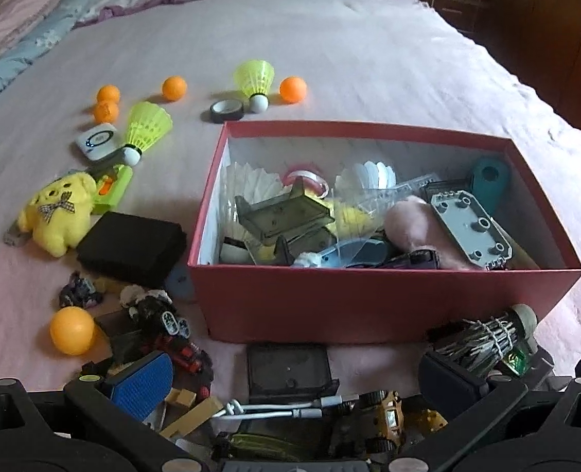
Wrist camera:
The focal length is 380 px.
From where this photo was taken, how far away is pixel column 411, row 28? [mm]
It's about 885 mm away.
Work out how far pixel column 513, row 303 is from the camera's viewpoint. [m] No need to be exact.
I'd estimate 0.24 m.
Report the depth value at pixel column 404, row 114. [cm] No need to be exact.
Around 54 cm.
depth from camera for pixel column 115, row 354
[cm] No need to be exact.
That's 25 cm.
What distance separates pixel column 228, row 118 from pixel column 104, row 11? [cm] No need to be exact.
I get 108 cm.
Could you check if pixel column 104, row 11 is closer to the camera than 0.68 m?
nope
